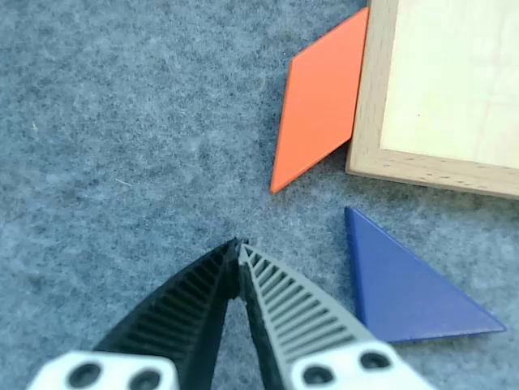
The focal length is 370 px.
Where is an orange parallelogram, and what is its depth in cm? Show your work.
Location: (318, 115)
Edge pixels: (284, 94), (355, 105)
Size in the image = sqrt((355 - 284)^2 + (105 - 94)^2) = 72 px
Physical size: about 2.4 cm
Depth = focal length * physical size / size in the image = 370 * 2.4 / 72 = 12.3 cm
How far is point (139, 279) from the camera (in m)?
0.131
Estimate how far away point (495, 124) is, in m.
0.127
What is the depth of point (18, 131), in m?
0.136
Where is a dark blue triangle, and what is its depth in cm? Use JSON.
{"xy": [406, 302], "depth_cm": 12.0}
